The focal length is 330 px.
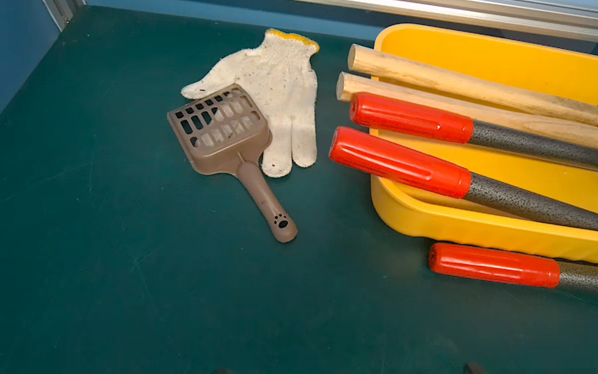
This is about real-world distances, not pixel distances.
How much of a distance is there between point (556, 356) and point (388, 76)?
10.54 inches

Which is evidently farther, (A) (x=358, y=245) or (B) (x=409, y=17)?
(B) (x=409, y=17)

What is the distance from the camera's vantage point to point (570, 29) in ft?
1.255

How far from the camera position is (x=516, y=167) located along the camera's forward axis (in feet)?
1.143

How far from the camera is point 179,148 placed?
1.183 feet

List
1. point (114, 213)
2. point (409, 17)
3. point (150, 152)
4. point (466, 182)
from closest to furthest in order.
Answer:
point (466, 182) < point (114, 213) < point (150, 152) < point (409, 17)

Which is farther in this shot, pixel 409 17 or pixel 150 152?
pixel 409 17

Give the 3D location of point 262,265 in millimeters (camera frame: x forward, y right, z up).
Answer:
(295, -29, -63)

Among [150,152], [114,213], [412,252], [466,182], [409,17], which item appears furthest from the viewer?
[409,17]

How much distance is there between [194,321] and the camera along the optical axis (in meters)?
0.273

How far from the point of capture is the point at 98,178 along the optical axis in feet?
1.124

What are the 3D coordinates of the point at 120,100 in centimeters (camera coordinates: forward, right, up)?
(39.6, -19.1, 8.8)

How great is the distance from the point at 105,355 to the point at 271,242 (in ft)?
0.453

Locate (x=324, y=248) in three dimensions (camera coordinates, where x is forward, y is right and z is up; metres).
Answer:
(0.302, 0.025, -0.052)

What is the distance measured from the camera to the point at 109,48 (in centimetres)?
44.2

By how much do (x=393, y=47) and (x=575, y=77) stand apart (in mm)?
233

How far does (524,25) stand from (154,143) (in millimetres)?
456

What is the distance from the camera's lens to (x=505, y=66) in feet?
1.239

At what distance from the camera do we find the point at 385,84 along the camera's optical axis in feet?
0.943

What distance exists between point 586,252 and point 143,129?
43.6 centimetres

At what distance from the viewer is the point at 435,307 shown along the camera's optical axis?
27.3cm

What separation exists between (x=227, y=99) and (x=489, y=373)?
1.106 ft

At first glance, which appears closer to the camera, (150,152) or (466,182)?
(466,182)
